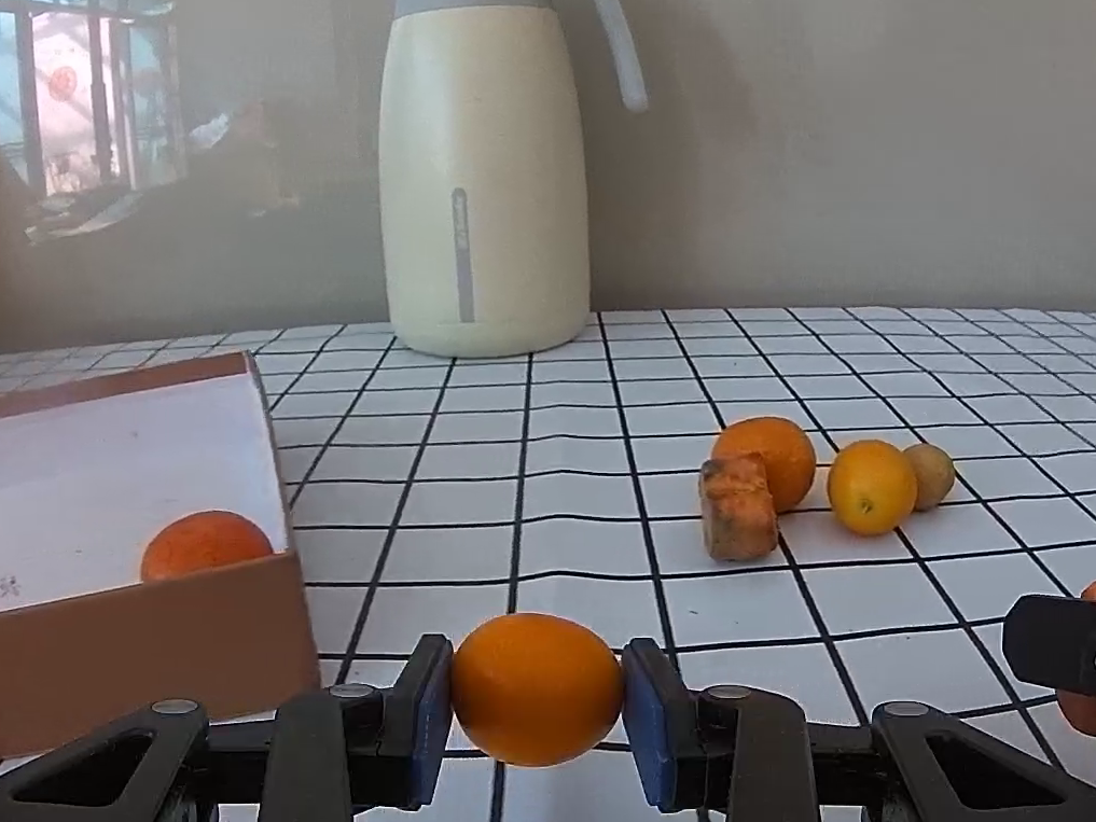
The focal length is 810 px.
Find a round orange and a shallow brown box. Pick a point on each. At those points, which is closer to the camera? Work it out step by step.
Round orange: at (537, 688), depth ≈ 13.5 cm
Shallow brown box: at (10, 514), depth ≈ 30.9 cm
Comparison: 13.5 < 30.9
Answer: round orange
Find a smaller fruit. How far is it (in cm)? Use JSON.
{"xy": [931, 464], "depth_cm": 28.3}
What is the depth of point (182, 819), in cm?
7.6
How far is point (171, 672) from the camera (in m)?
0.189
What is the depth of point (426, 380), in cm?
46.0
